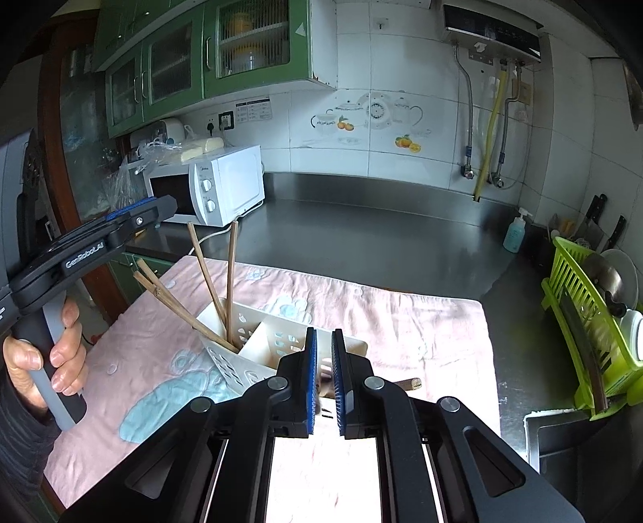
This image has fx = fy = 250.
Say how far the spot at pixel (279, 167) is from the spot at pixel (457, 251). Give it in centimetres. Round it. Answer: 79cm
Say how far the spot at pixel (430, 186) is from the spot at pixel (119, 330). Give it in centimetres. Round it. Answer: 109cm
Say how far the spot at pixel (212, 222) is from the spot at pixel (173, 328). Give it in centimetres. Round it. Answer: 49cm
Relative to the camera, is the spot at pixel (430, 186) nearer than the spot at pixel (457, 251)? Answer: no
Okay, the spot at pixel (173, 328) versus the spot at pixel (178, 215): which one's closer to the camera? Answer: the spot at pixel (173, 328)
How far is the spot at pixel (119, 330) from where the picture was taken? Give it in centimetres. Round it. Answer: 41cm
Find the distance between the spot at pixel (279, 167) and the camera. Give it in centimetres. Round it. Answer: 100cm
